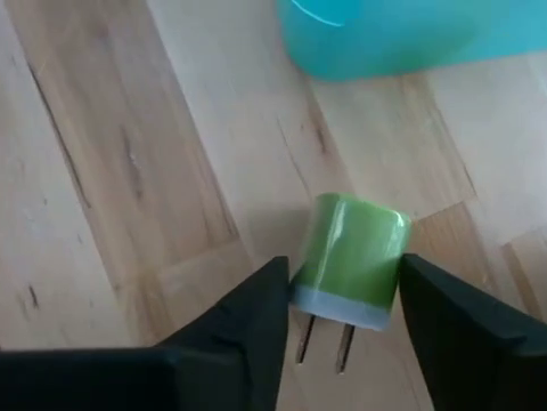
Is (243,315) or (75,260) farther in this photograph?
(75,260)

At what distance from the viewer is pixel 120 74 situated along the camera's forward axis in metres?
0.136

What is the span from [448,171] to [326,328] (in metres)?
0.073

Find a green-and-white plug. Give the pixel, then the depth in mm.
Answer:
(350, 262), 97 mm

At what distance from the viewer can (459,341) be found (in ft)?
0.221

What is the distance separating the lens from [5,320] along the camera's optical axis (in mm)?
125

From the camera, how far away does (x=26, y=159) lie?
13.1cm

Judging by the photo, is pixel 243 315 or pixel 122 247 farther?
pixel 122 247

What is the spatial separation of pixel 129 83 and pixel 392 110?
9.5cm

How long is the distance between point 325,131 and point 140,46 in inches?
2.85

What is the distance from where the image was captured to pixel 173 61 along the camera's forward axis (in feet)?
0.448

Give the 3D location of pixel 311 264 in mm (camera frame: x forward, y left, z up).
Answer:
(99, -11, -16)

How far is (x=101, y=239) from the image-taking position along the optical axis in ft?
0.422

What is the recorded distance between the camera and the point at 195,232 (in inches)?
5.09

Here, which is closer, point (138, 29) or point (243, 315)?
point (243, 315)

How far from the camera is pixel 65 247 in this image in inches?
5.04

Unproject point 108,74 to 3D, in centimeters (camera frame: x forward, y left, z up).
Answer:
(13.5, 5.7, 4.5)

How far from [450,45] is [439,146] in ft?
0.119
